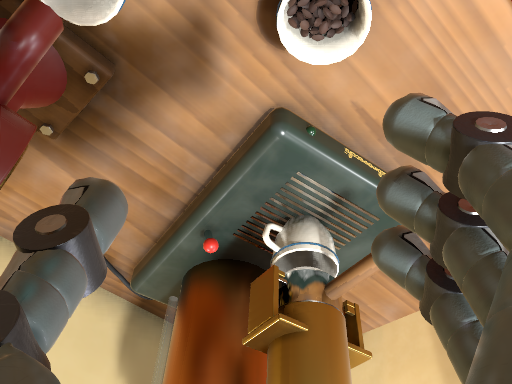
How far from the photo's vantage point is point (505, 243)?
0.250 ft

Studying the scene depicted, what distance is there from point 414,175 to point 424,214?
0.038 feet

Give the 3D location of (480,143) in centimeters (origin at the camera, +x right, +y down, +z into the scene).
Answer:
(4.1, -0.9, 8.6)

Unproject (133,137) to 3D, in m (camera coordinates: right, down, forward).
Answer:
(-0.117, -0.052, 0.448)

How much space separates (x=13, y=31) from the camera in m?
0.248

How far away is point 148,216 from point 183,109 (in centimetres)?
15.3

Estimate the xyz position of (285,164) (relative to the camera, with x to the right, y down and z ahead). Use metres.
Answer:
(0.026, -0.024, 0.410)

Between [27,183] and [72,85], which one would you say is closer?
[72,85]

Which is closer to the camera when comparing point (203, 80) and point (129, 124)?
point (203, 80)

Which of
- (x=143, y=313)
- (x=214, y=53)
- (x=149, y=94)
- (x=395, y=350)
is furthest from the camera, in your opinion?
(x=395, y=350)

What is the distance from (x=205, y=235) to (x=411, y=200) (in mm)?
369

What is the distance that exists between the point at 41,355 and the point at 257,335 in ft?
0.927

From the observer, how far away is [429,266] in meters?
0.114

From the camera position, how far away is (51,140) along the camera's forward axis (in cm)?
45.5

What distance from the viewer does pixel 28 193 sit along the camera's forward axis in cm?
50.7

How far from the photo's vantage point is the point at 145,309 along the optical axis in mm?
657

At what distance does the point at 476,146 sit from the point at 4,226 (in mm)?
571

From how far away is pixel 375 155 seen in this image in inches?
17.71

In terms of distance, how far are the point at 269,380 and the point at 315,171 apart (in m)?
0.177

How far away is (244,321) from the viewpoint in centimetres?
45.7

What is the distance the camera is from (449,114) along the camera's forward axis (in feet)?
0.314

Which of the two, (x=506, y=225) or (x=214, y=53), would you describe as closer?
(x=506, y=225)

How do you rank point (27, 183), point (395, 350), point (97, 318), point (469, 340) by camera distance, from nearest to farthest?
point (469, 340)
point (27, 183)
point (97, 318)
point (395, 350)
